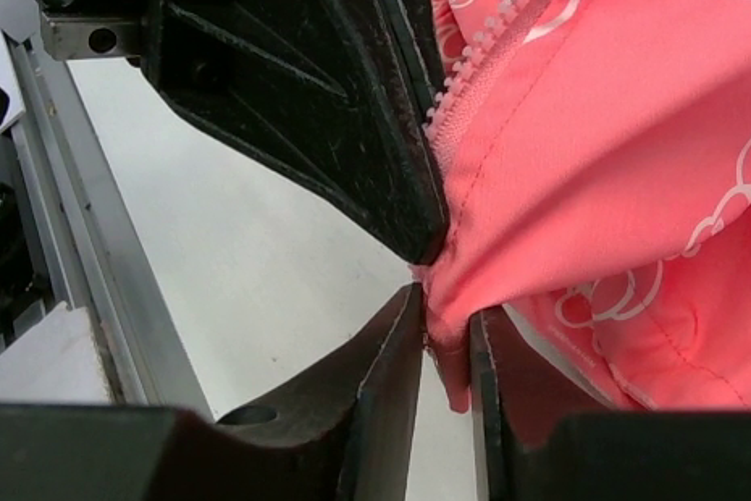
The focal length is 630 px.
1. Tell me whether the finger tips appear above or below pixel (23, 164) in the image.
In the image, the finger tips are below pixel (23, 164).
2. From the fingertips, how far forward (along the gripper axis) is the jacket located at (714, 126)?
2.1 centimetres along the approach axis.
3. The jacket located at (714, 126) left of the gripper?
Nope.
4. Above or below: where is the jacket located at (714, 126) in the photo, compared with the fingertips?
In the photo, the jacket located at (714, 126) is above the fingertips.
